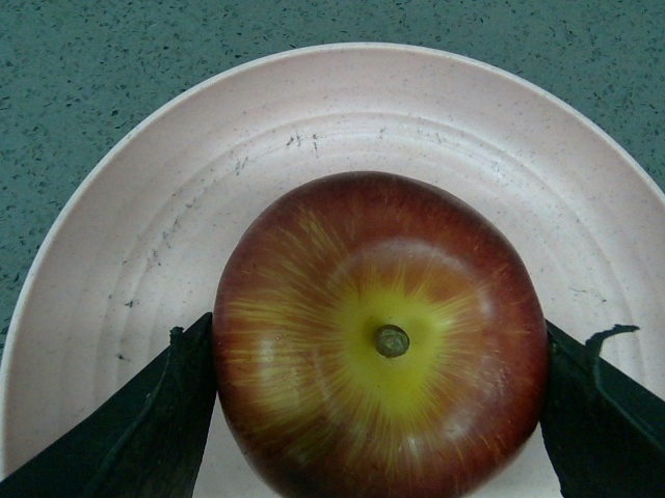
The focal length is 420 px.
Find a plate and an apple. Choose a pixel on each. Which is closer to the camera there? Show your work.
Plate: at (132, 256), depth ≈ 13.9 cm
Apple: at (379, 334), depth ≈ 7.8 cm
Depths: 7.8 < 13.9
Answer: apple
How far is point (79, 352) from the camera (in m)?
0.129
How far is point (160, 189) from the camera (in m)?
0.143
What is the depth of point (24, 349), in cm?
11.8
